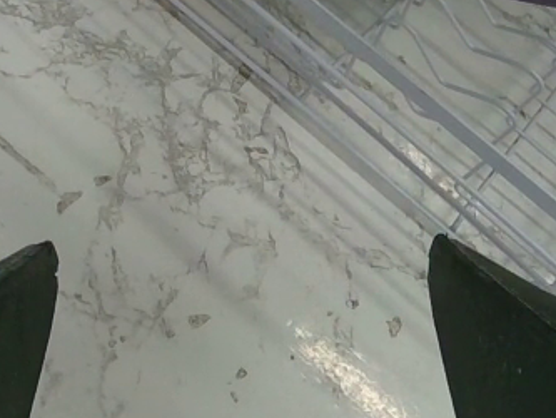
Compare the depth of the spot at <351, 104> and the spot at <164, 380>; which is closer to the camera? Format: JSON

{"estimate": "spot at <164, 380>"}

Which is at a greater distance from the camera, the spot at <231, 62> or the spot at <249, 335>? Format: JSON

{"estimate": "spot at <231, 62>"}

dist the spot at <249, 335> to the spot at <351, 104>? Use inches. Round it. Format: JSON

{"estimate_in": 6}

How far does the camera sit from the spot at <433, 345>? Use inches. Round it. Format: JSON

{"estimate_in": 14}

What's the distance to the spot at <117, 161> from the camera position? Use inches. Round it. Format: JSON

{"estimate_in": 14}

